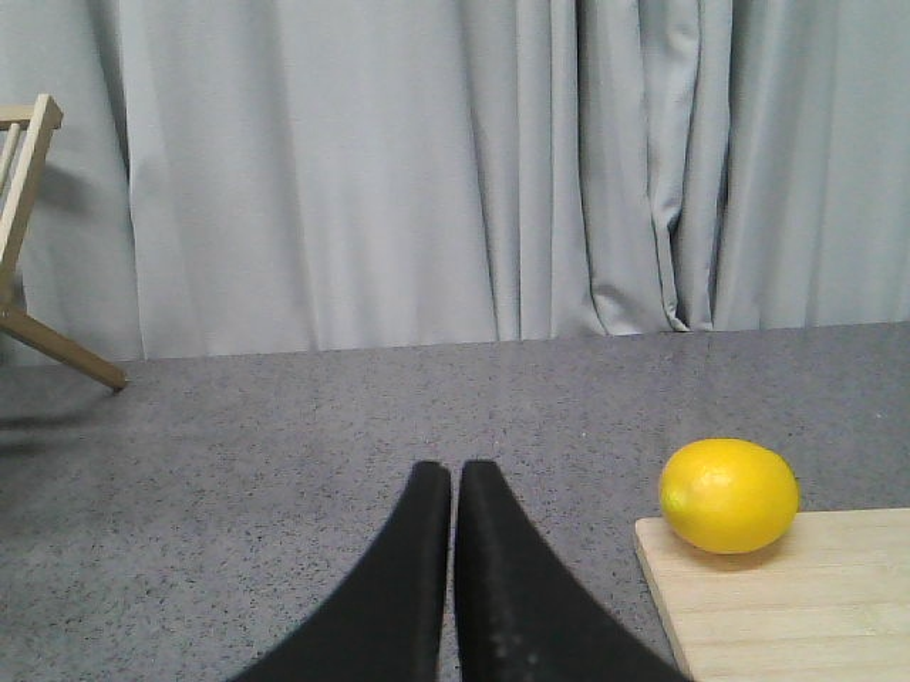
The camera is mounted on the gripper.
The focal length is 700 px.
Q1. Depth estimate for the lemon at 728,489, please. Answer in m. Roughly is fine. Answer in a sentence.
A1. In camera coordinates, the lemon at 728,489 has a depth of 0.39 m.

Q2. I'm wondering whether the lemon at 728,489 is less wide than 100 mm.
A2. Yes

